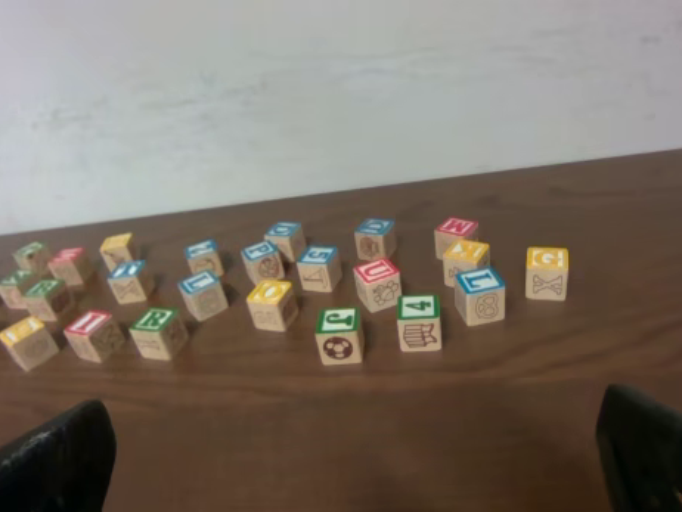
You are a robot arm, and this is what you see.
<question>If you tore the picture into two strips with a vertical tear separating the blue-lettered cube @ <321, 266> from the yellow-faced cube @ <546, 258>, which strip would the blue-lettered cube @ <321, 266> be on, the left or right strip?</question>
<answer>Left</answer>
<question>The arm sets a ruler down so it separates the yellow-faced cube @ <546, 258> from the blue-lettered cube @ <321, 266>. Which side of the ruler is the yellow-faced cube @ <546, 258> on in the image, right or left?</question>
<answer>Right</answer>
